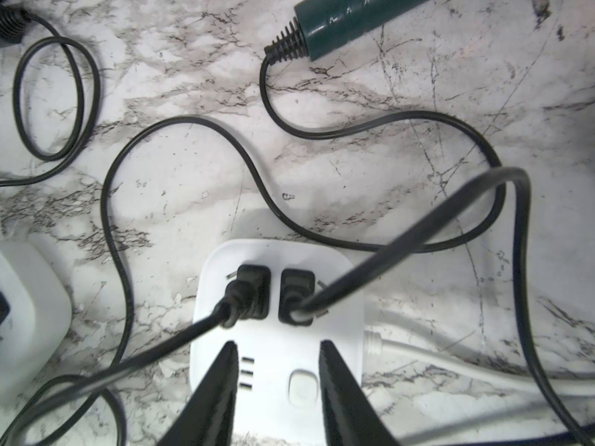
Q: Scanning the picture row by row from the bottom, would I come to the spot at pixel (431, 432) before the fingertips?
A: yes
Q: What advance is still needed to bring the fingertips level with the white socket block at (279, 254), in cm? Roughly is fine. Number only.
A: 6
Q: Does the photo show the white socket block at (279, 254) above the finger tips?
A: yes
